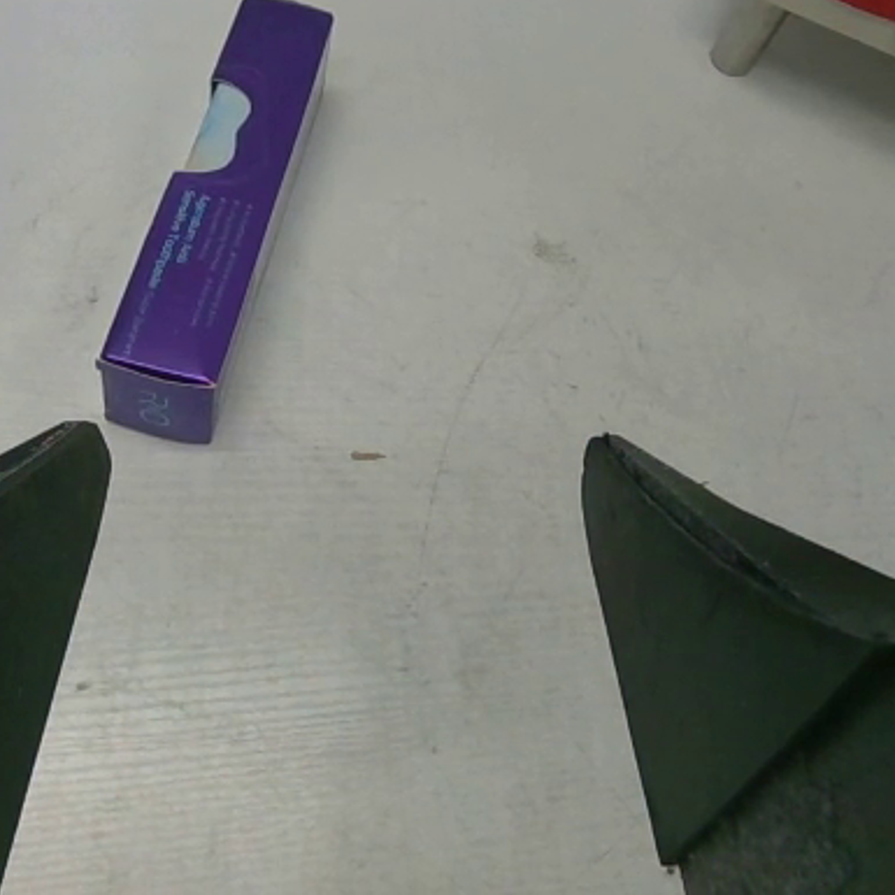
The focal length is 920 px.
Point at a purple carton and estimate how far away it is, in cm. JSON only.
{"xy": [194, 284], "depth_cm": 31.0}
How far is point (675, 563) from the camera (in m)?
0.105
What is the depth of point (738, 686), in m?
0.087
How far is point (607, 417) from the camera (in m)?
0.363
